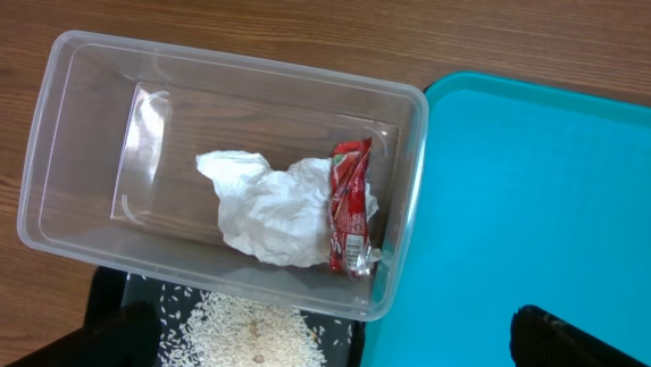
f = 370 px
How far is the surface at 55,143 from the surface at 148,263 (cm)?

13.5

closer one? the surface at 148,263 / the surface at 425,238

surface at 148,263

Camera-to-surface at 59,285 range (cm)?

41.1

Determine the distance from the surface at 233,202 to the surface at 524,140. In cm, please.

29.9

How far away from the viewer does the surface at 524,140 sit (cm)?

36.5

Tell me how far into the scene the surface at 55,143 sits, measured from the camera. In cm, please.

33.0

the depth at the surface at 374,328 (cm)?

37.0

